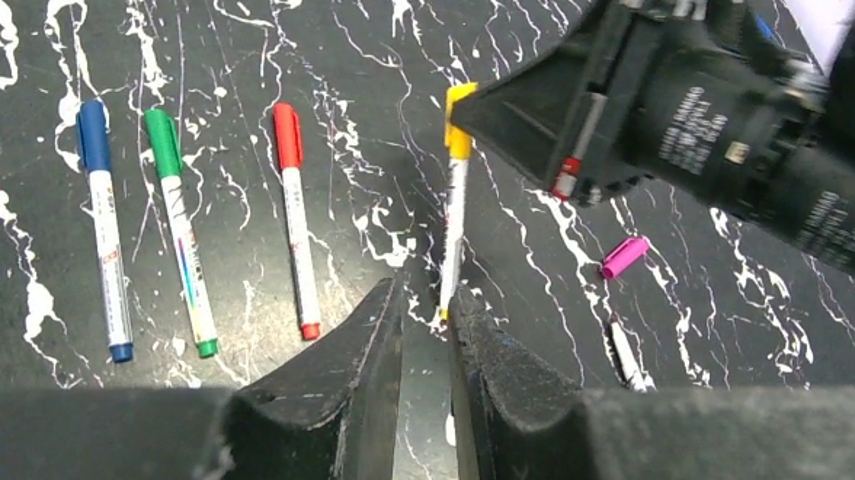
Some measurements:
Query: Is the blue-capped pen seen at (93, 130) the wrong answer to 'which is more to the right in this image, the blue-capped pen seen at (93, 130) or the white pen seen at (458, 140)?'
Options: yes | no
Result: yes
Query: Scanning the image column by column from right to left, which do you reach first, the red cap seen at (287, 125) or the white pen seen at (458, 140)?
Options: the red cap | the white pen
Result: the white pen
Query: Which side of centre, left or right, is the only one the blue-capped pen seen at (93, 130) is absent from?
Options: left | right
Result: right
